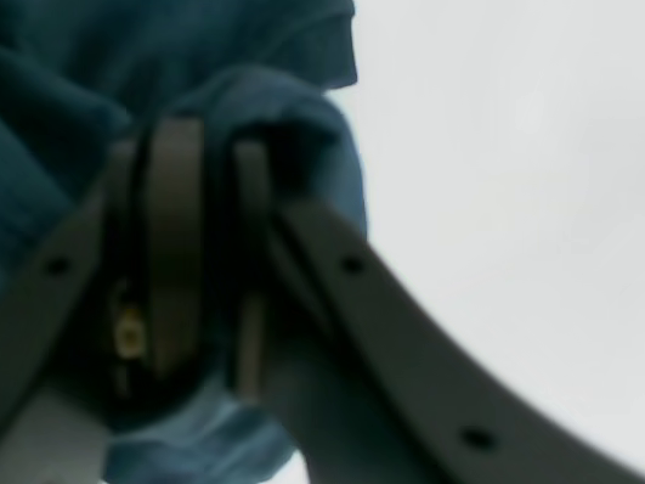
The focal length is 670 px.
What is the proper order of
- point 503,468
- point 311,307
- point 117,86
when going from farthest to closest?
point 117,86, point 311,307, point 503,468

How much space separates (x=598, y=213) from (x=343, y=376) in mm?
200

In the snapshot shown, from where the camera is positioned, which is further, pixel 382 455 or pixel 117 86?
pixel 117 86

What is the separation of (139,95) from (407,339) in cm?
13.9

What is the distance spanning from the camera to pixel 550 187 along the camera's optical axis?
24.6 cm

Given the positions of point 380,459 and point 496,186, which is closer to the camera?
point 380,459

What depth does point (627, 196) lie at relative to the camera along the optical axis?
25.2cm

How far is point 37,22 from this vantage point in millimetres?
176

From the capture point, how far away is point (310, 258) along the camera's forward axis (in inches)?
3.37

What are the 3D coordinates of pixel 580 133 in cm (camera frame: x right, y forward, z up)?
(8.7, 24.8, 3.8)

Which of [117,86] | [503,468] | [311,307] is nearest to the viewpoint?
[503,468]

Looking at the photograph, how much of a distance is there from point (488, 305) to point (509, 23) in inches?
3.85

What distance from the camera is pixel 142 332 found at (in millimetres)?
97

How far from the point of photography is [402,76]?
23.3 cm

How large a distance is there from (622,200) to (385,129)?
0.087m

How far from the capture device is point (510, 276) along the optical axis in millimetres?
243

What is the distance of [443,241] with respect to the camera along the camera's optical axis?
0.237 m

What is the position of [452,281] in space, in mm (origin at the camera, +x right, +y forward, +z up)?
(42, 238, -13)

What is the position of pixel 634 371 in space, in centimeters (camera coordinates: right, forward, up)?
(10.5, 25.3, -4.4)

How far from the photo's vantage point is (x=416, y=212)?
0.771 ft

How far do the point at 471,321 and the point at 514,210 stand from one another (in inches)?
1.60

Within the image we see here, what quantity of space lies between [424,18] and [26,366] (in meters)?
0.204

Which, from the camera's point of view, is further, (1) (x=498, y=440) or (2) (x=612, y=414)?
(2) (x=612, y=414)
